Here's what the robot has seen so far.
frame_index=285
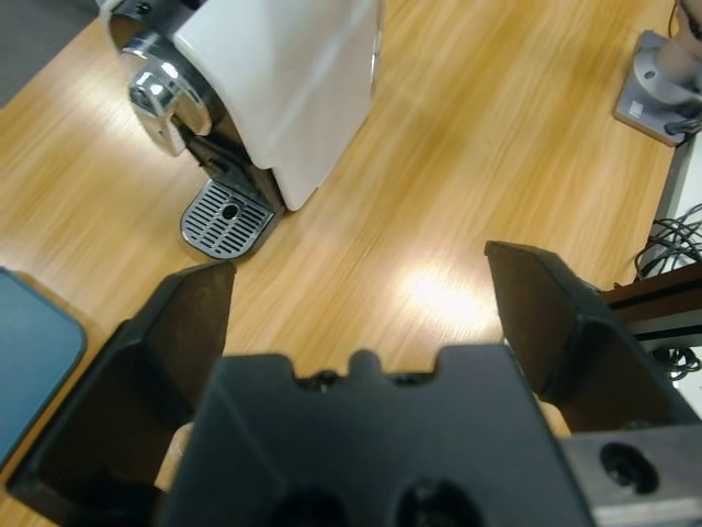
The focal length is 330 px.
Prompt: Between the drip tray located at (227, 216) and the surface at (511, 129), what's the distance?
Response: 37.5cm

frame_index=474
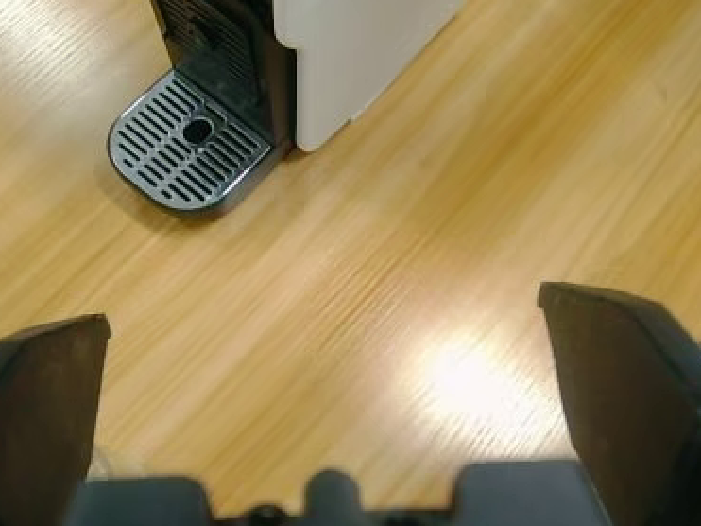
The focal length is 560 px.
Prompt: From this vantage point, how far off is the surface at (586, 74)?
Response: 44.1cm

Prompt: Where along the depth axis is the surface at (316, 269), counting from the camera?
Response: 35.8cm

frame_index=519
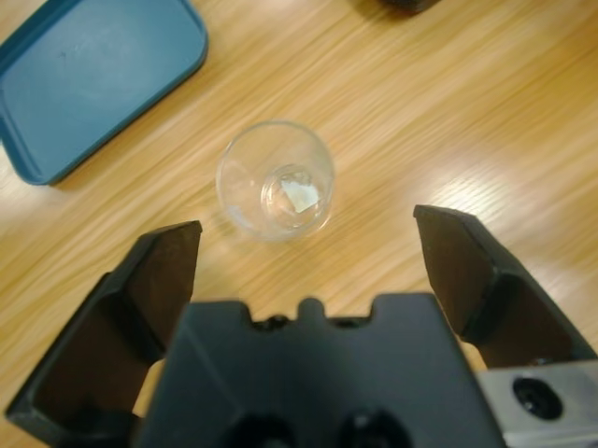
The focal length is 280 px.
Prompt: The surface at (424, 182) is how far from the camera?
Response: 23.4cm

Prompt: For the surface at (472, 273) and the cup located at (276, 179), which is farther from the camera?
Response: the cup located at (276, 179)

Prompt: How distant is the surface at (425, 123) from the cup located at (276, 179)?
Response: 13.6cm

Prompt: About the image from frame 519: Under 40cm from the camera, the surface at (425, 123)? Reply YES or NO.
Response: YES

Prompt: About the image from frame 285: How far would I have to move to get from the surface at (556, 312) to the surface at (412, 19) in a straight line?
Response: 55.2cm

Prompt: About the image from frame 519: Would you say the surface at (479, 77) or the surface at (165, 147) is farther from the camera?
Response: the surface at (165, 147)

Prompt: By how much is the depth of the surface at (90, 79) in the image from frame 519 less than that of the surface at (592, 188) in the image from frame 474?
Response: 13.1cm

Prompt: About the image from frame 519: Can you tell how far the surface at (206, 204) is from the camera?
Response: 25.9cm

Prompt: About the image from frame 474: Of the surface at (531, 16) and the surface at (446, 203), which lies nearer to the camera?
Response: the surface at (446, 203)

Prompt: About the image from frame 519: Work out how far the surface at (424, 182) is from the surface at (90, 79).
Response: 33.8cm

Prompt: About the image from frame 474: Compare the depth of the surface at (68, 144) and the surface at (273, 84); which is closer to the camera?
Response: the surface at (273, 84)

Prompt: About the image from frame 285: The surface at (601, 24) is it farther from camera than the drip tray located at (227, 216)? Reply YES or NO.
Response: YES

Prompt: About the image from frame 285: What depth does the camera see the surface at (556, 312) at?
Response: 8.2cm

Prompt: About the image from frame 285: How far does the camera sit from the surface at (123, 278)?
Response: 35.6cm

